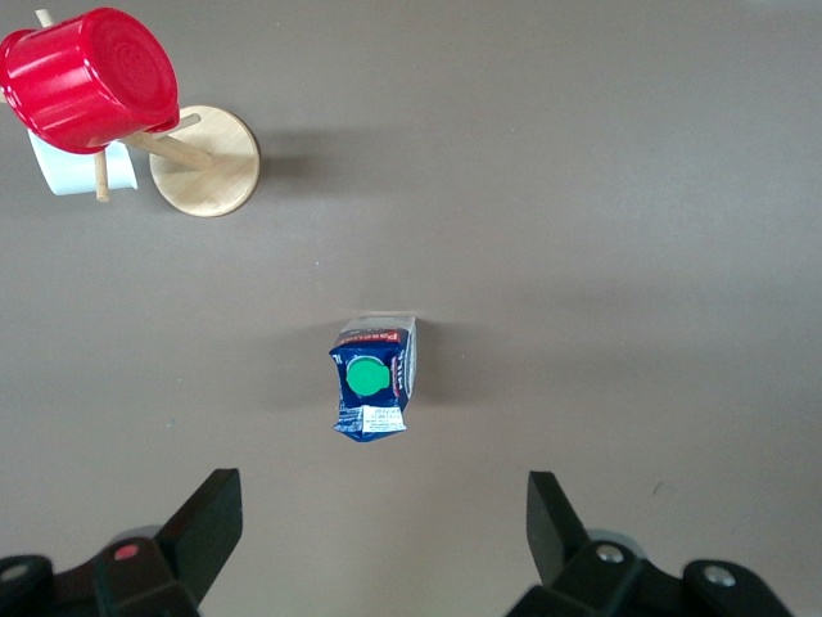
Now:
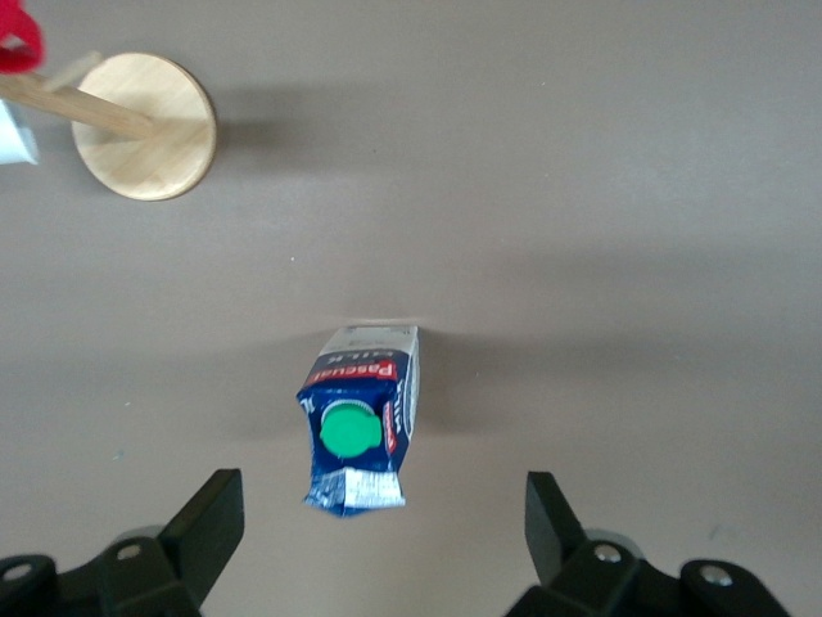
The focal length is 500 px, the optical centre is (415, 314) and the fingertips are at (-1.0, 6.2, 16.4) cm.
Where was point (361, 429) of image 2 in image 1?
[375, 375]
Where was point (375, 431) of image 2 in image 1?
[385, 376]
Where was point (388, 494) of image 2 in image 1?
[394, 422]
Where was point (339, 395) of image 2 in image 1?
[359, 352]
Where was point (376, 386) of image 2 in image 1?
[386, 346]
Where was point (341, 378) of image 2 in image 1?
[360, 341]
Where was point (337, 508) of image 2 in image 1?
[357, 434]
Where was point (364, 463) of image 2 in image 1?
[376, 401]
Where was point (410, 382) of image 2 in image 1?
[409, 354]
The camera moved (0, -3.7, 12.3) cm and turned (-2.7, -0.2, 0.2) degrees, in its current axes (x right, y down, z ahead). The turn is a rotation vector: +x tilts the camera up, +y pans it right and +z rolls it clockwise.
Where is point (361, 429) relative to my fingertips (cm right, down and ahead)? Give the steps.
Same point in image 1: (375, 375)
Lens distortion: small
Corrected for the turn = (375, 375) rotated by (2.7, 0.2, -0.2) degrees = (377, 351)
Shift in y = 351 - 429 = -78 px
Pixels from centre = 351 - 314 = 37 px
Depth = (focal length * move down - pixels from centre * move ahead) / shift = (500 * (-3.7) - 37 * 12.3) / (-78) = (-1850 - 455.1) / (-78) = -2305.1 / (-78) = 29.6 cm
Right of the camera = (x - centre x) * depth / focal length = (361 - 415) * 29.6 / 500 = -3.2 cm
Down from the camera = (y - centre y) * depth / focal length = (429 - 314) * 29.6 / 500 = 6.8 cm
From the fingertips = (right, down, depth) - fingertips = (-3.2, 6.8, 29.6) - (-1.0, 6.2, 16.4) = (-2.2, 0.6, 13.2) cm
Between the fingers? no
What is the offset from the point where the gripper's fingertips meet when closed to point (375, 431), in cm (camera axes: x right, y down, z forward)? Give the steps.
Same point in image 1: (385, 376)
Lens distortion: small
Corrected for the turn = (385, 376) rotated by (2.7, 0.2, -0.2) degrees = (387, 352)
Shift in y = 352 - 431 = -79 px
Pixels from centre = 352 - 314 = 38 px
Depth = (focal length * move down - pixels from centre * move ahead) / shift = (500 * (-3.7) - 38 * 12.3) / (-79) = (-1850 - 467.4) / (-79) = -2317.4 / (-79) = 29.3 cm
Right of the camera = (x - centre x) * depth / focal length = (375 - 415) * 29.3 / 500 = -2.3 cm
Down from the camera = (y - centre y) * depth / focal length = (431 - 314) * 29.3 / 500 = 6.9 cm
From the fingertips = (right, down, depth) - fingertips = (-2.3, 6.9, 29.3) - (-1.0, 6.2, 16.4) = (-1.3, 0.7, 12.9) cm
Between the fingers? no
